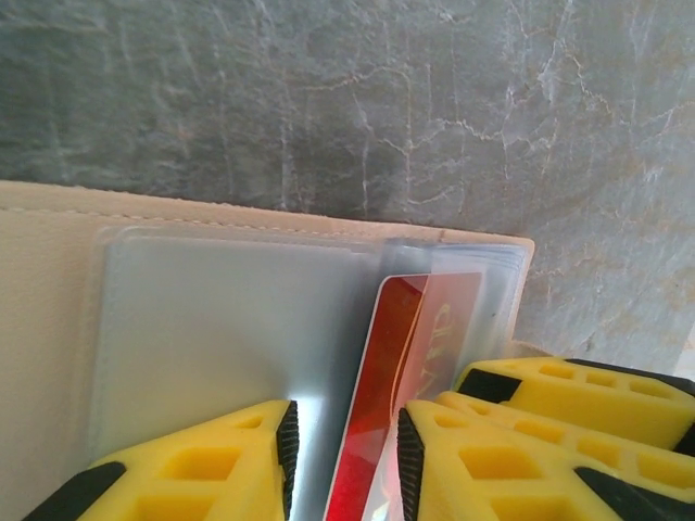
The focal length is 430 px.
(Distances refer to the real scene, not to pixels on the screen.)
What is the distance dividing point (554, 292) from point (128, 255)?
0.586 feet

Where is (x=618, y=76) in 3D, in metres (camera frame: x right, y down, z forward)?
(0.109, -0.073, 0.166)

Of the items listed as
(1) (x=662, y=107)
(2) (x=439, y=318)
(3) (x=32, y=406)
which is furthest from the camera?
(1) (x=662, y=107)

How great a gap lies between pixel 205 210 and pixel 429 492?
58mm

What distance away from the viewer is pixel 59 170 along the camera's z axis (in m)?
0.06

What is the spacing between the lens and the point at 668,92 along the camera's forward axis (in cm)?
20.7

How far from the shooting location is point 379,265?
0.11 metres

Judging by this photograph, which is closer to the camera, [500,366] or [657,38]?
[500,366]

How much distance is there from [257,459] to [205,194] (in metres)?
0.04

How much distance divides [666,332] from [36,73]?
1.608 ft

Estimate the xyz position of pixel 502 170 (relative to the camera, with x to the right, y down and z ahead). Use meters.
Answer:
(0.050, -0.028, 0.133)

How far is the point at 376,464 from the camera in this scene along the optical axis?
0.381 ft

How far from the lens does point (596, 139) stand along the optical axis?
6.72 inches

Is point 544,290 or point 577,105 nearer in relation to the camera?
point 577,105

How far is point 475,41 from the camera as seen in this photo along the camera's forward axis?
0.11 metres

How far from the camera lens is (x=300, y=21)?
7.6 cm

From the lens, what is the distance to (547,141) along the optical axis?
0.15 m
